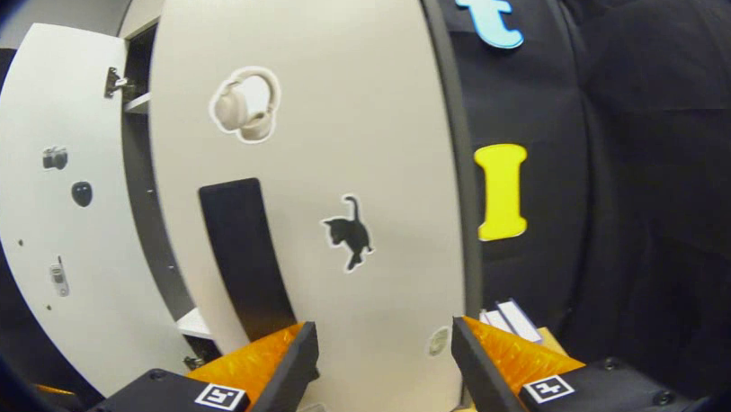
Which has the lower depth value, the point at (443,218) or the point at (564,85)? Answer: the point at (443,218)
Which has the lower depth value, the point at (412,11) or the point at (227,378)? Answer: the point at (227,378)
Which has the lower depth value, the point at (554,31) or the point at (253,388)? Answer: the point at (253,388)
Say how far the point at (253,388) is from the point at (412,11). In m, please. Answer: 0.360 metres
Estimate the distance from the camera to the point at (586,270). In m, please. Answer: 0.745 metres
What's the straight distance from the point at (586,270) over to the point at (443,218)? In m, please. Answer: 0.862 metres
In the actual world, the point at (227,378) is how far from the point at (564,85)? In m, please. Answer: 1.050 metres
